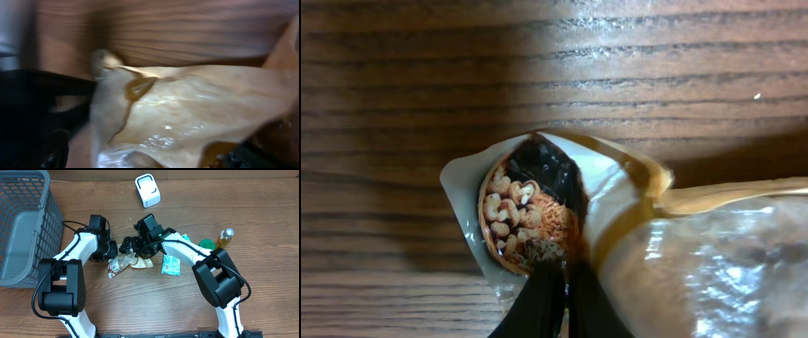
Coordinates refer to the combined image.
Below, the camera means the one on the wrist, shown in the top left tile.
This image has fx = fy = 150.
What's the approach distance from the fingertips to the packet at column 187, row 107?
2.1 cm.

left or right for the packet at column 187, row 107
Right.

